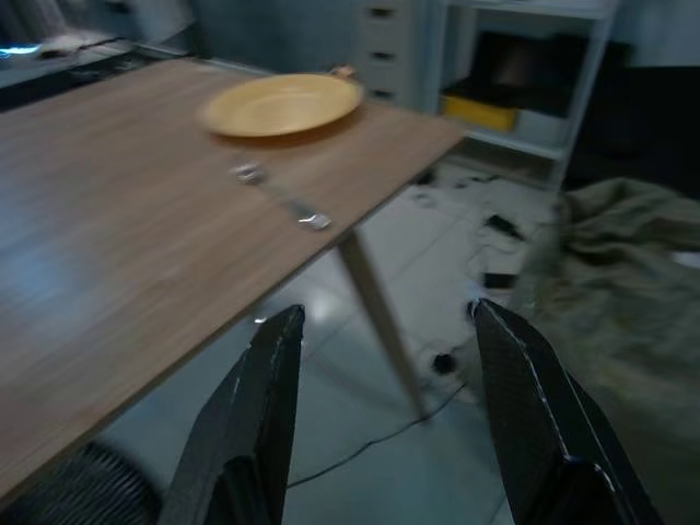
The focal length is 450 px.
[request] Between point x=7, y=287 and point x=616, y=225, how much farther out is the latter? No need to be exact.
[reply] 14 inches
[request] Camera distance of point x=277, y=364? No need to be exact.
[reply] 3 inches
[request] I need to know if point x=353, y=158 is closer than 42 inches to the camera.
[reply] Yes
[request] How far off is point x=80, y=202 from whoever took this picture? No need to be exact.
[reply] 18 inches
